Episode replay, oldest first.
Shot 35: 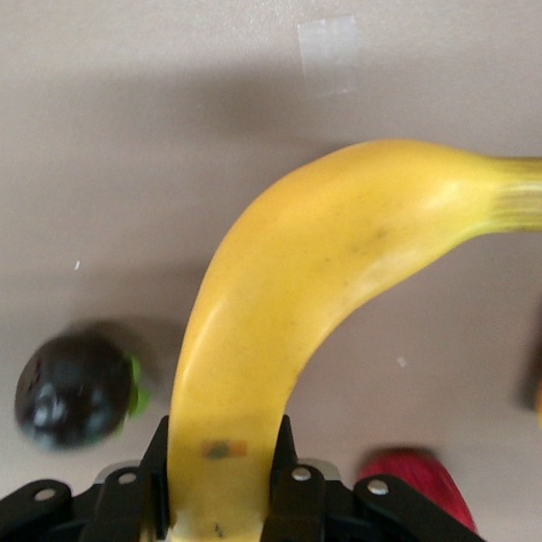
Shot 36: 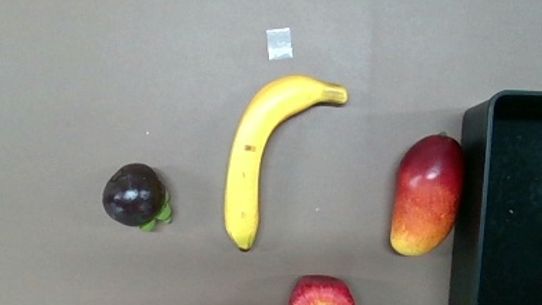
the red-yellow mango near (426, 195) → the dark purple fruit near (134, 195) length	28 centimetres
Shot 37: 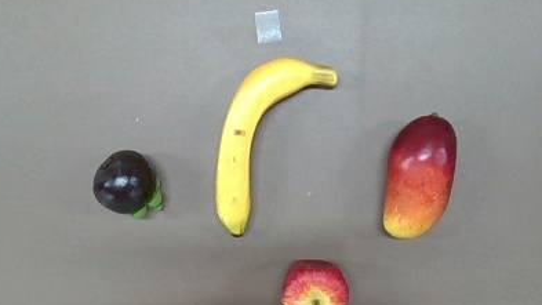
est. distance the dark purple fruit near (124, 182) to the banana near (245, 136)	12 centimetres
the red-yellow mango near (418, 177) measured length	12 centimetres
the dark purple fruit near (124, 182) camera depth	51 centimetres
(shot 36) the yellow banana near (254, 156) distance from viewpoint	52 centimetres
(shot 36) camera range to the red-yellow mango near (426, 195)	50 centimetres
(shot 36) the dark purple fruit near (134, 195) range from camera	51 centimetres
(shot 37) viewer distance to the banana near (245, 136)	51 centimetres
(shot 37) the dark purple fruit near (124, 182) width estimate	6 centimetres
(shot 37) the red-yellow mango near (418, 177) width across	6 centimetres
